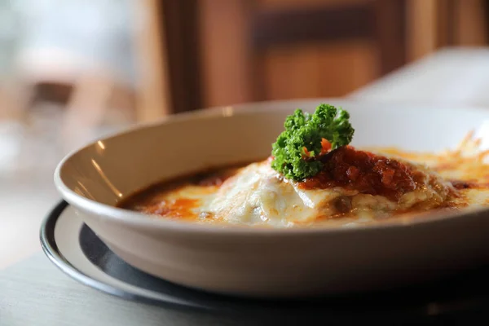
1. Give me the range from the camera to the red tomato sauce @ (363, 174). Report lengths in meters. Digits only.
0.415
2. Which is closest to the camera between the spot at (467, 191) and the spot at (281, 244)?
spot at (281, 244)
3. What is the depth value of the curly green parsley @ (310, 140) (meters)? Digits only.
0.416
